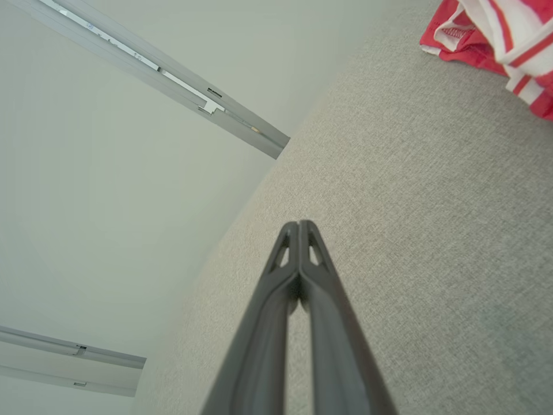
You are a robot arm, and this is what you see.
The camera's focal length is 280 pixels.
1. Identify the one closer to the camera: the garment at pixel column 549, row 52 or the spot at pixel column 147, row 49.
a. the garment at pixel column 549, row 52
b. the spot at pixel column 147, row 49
a. the garment at pixel column 549, row 52
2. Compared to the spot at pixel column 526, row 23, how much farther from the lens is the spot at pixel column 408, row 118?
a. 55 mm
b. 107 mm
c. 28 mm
b. 107 mm
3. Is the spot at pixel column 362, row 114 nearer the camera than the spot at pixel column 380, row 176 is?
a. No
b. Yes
a. No
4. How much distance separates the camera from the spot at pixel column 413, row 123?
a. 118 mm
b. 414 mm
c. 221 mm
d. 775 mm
c. 221 mm
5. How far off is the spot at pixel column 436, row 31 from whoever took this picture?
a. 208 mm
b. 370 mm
a. 208 mm
